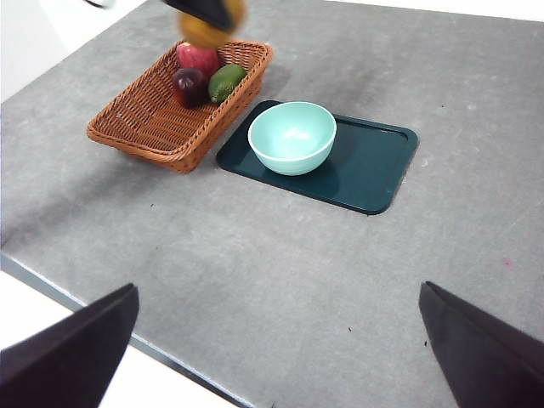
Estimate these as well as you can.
Looking at the image, how far left or right of the fingertips is the tray seen at 359,176?
Answer: right by 4.4 inches
Quick one: depth of the tray seen at 359,176?
Answer: 20.6 inches
